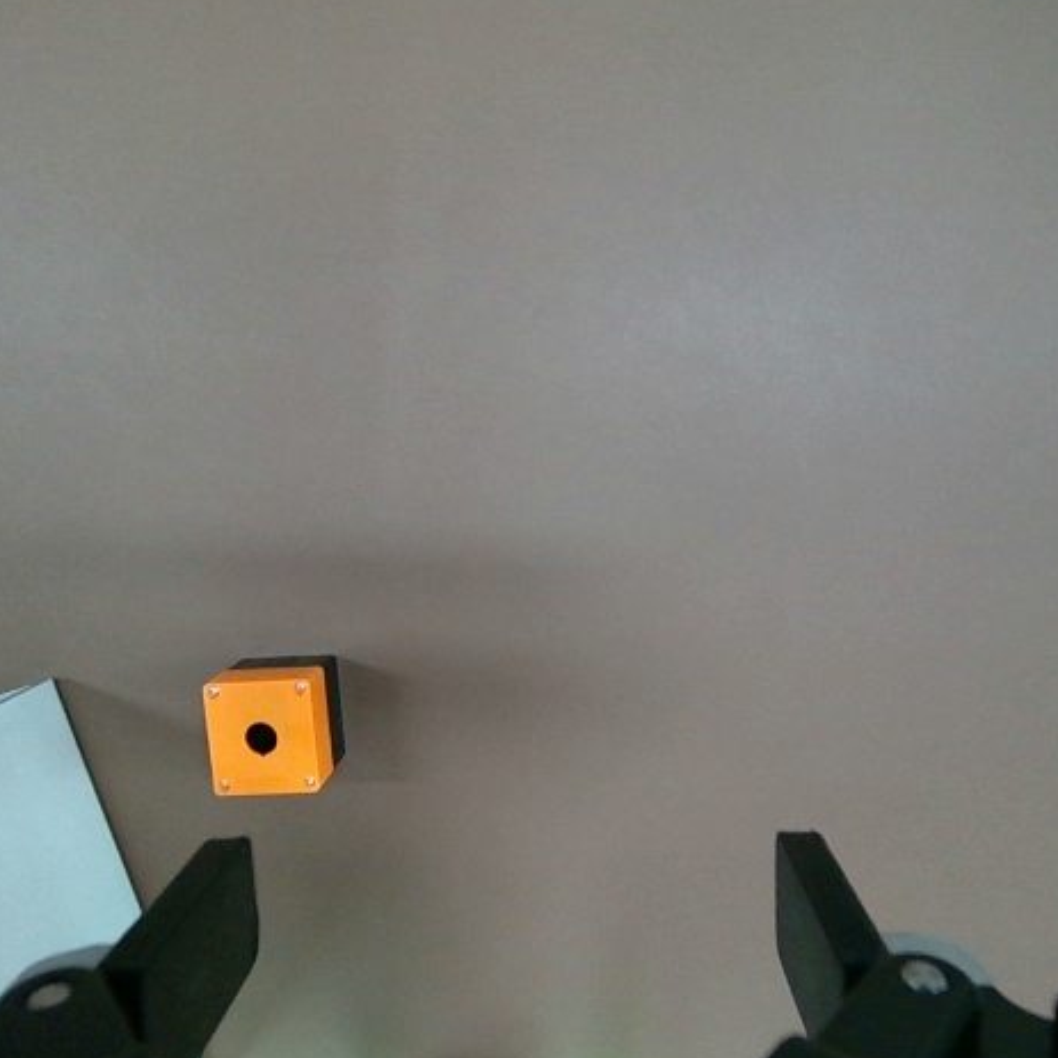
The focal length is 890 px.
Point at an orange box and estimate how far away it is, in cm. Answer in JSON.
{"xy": [273, 709], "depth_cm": 58.1}
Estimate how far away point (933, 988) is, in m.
0.101
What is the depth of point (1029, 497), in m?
0.608
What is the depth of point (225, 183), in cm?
59.7
